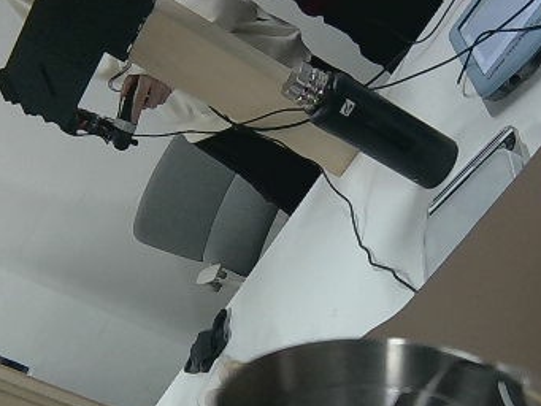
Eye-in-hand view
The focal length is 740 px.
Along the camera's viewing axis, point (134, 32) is 112.9 centimetres out.
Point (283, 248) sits 134.6 centimetres from the camera.
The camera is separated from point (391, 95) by 121.4 centimetres.
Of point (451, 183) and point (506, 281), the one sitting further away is point (451, 183).
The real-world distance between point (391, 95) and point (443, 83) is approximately 17.4 centimetres.
